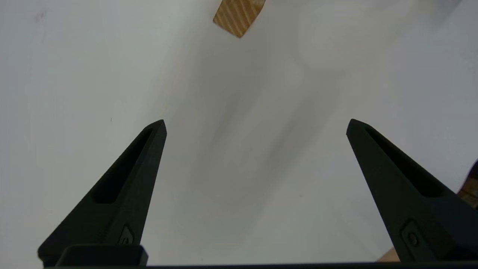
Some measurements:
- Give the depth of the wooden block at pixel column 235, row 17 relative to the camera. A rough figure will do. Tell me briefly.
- Around 17 centimetres.
